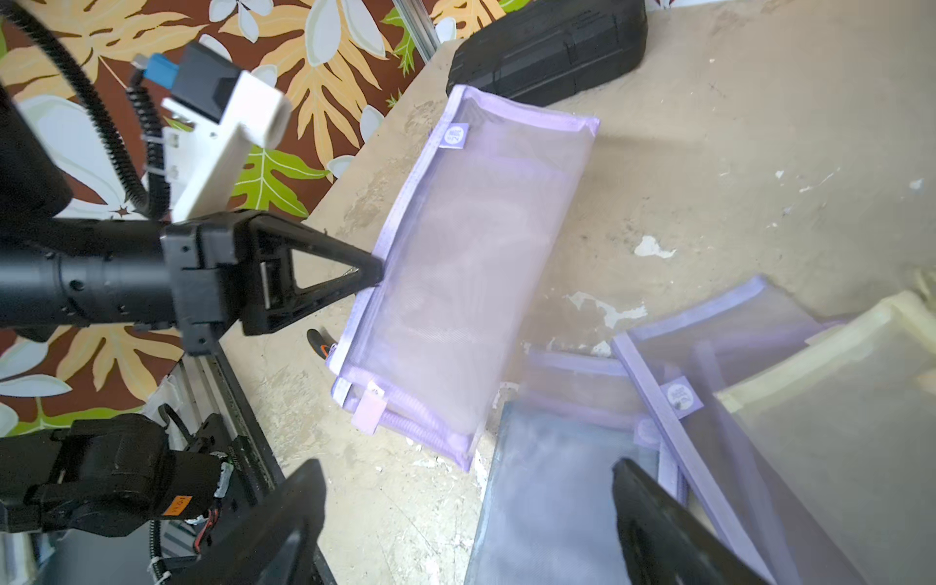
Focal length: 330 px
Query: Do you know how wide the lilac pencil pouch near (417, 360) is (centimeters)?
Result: 11.3
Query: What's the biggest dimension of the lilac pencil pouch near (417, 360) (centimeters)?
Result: 23.4
